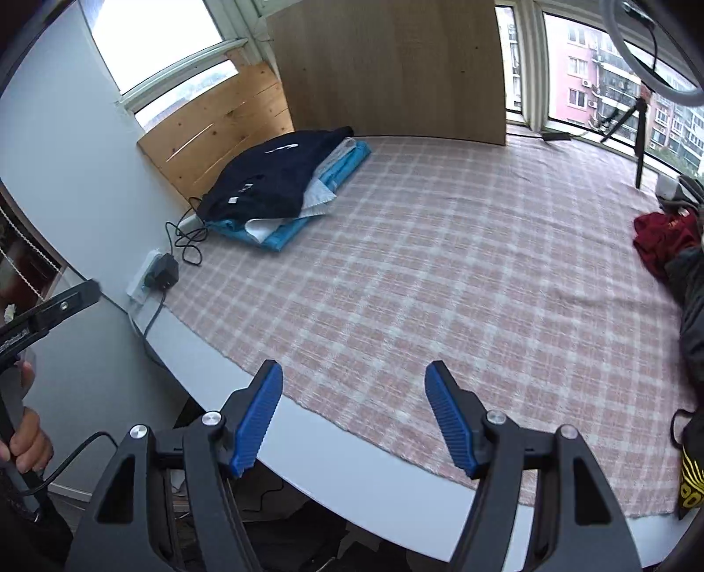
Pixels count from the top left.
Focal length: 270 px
| front-most of the spot at pixel (x=404, y=355), the spot at pixel (x=555, y=162) | spot at pixel (x=404, y=355) |
| depth to the spot at pixel (x=174, y=277) (m) | 0.460 |
| camera range to the spot at pixel (x=415, y=88) (m) | 0.431 |
| nearer of the spot at pixel (x=189, y=328) and the spot at pixel (x=392, y=472) | spot at pixel (x=392, y=472) |
| 3D dist the spot at pixel (x=363, y=193) to the spot at pixel (x=555, y=162) (m) | 0.387 |
| distance between the spot at pixel (x=189, y=328) and the spot at pixel (x=392, y=472) (m) | 0.368 |
